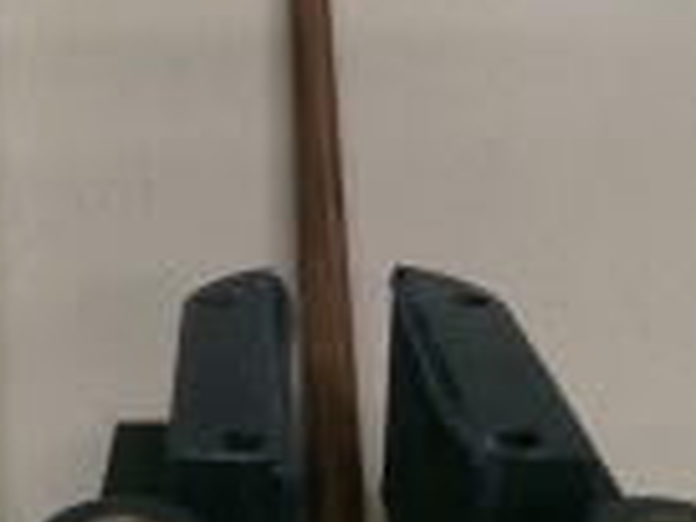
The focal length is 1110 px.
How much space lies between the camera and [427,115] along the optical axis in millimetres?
145

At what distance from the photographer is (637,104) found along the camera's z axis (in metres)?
0.152

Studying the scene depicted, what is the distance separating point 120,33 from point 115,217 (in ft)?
0.096

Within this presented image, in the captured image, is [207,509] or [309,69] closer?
[207,509]

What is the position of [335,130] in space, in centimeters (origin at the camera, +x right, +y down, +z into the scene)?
(-0.2, -1.6, 13.9)

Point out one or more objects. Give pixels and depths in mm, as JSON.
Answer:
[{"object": "chopstick", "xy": [319, 202], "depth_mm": 132}]

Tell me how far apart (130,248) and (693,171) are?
2.85 inches

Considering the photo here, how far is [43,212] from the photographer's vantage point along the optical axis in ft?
0.411

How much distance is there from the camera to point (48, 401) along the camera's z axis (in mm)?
113

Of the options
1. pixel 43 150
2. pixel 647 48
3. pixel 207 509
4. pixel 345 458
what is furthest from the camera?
pixel 647 48

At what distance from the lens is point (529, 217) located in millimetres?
138

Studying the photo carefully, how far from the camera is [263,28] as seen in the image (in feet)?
0.484

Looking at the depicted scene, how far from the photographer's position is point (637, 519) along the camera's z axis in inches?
2.83

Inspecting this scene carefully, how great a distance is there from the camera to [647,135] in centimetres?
15.0

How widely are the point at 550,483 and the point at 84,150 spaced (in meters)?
0.077

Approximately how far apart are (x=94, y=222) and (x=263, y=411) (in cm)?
5.4

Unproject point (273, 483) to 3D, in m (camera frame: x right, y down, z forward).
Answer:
(-0.005, 0.015, 0.075)

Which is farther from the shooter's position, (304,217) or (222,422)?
(304,217)
